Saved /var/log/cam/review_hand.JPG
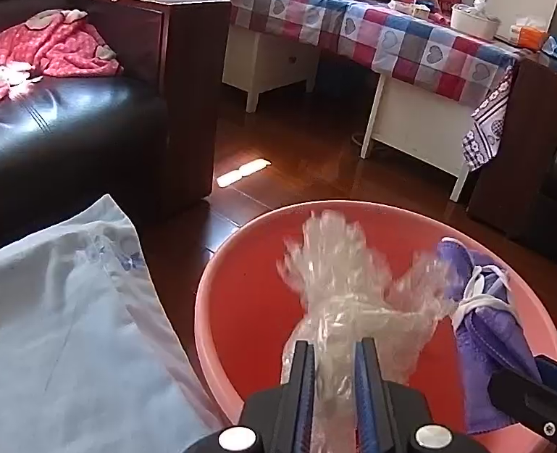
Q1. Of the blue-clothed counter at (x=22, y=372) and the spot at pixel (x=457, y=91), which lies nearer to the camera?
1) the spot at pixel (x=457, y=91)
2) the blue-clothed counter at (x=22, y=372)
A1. 2

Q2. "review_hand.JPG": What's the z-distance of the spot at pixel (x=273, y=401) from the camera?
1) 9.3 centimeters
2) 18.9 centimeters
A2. 1

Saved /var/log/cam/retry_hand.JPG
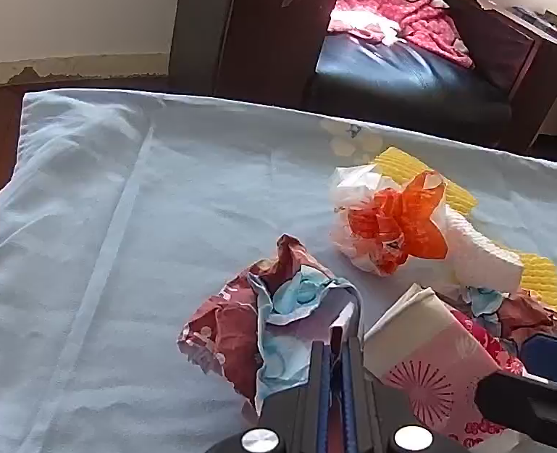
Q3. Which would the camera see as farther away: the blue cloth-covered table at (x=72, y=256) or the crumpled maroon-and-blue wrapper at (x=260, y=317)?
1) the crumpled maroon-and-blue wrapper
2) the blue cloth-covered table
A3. 2

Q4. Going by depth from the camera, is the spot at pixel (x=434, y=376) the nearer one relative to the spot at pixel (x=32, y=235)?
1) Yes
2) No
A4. 1

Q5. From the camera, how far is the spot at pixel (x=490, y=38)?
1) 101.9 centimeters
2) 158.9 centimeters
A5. 1

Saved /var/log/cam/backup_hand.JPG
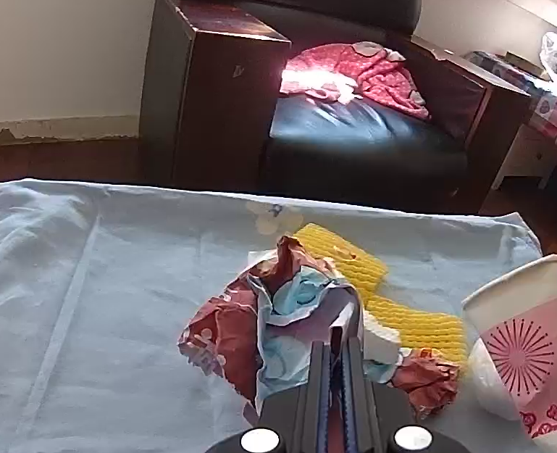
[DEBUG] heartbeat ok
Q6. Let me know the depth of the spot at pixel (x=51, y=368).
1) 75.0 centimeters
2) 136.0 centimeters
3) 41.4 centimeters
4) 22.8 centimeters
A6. 4

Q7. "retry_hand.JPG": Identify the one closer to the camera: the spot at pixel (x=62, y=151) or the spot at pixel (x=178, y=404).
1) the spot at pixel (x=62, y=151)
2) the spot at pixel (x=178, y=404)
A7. 2

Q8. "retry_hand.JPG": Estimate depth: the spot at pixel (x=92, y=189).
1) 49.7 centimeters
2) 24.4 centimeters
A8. 2

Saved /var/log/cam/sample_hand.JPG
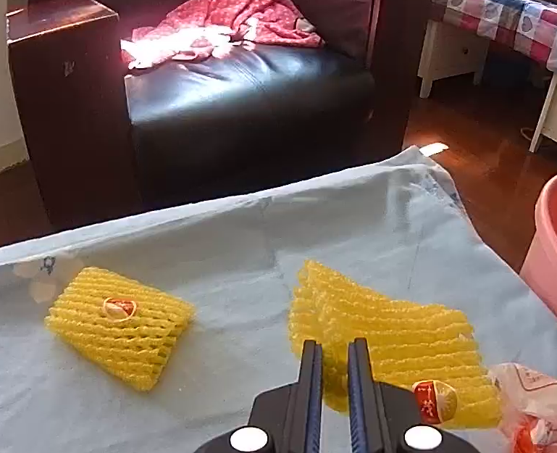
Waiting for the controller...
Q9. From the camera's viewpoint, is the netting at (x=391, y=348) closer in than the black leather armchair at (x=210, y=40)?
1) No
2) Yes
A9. 2

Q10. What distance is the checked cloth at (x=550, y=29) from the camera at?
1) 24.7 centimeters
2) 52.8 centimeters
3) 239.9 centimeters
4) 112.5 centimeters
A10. 4

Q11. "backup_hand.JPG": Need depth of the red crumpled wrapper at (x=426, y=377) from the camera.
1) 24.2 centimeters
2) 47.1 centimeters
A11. 1

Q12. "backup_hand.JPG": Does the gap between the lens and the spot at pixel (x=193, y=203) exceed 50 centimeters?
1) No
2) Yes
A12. 1

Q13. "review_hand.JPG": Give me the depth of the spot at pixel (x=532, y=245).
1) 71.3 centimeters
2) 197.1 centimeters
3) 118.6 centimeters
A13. 3

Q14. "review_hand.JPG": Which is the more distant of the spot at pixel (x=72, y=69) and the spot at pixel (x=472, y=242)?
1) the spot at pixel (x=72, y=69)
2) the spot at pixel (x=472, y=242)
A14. 1

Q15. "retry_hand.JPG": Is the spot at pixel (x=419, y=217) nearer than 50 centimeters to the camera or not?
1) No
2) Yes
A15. 2

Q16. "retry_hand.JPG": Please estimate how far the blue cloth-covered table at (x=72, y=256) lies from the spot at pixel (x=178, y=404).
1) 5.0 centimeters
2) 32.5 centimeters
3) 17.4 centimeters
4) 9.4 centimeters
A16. 4

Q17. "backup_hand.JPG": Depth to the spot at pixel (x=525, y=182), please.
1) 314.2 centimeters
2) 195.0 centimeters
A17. 2

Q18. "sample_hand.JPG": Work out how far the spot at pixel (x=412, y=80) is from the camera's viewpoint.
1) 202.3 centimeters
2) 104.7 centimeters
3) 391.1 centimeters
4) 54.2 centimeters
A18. 2

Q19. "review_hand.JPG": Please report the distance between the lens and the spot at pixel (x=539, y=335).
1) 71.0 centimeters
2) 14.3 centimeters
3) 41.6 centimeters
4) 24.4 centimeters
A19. 4

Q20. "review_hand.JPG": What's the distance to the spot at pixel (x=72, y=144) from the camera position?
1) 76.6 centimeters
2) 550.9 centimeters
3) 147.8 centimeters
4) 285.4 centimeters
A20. 1

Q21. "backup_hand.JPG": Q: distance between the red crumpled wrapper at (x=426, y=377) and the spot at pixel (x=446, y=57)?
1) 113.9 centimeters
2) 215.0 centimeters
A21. 1

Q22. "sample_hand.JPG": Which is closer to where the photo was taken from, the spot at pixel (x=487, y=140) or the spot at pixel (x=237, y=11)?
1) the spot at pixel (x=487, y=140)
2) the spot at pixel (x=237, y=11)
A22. 2

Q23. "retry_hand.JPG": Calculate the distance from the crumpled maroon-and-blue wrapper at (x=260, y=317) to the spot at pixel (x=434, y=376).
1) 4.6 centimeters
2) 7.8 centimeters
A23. 2

